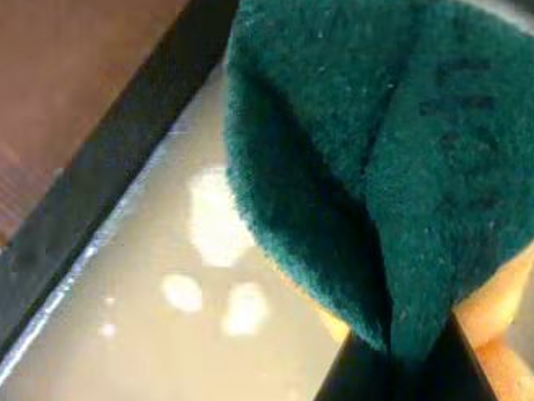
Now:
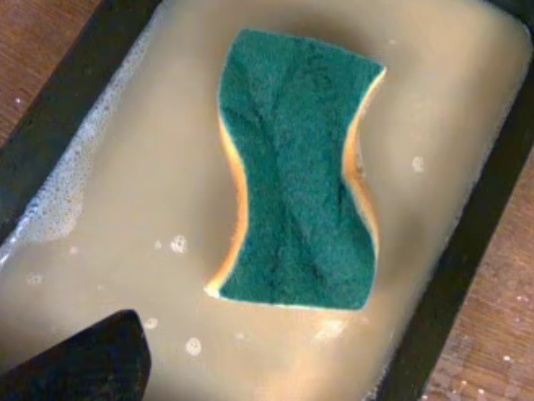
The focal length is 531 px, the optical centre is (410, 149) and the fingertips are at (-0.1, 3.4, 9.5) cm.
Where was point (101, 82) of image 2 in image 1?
[141, 155]
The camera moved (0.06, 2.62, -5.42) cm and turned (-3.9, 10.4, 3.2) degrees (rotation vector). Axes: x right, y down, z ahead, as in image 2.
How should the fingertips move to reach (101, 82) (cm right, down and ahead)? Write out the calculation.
In image 1: (141, 155)
Lens distortion: small
Corrected for the turn = (141, 155) rotated by (3.9, -10.4, -3.2) degrees = (6, 137)
Shift in x = 6 - 101 = -95 px
Pixels from centre = 6 - 410 = -404 px
Depth = (focal length * move right - pixels from centre * move ahead) / shift = (531 * 0.06 - (-404) * (-5.42)) / (-95) = (31.86 - 2189.68) / (-95) = -2157.82 / (-95) = 22.7 cm
Right of the camera = (x - centre x) * depth / focal length = (101 - 410) * 22.7 / 531 = -13.2 cm
Down from the camera = (y - centre y) * depth / focal length = (82 - 149) * 22.7 / 531 = -2.9 cm
From the fingertips = (right, down, depth) - fingertips = (-13.2, -2.9, 22.7) - (-0.1, 3.4, 9.5) = (-13.1, -6.3, 13.2) cm
If I closed now, would that point be between the fingertips? no
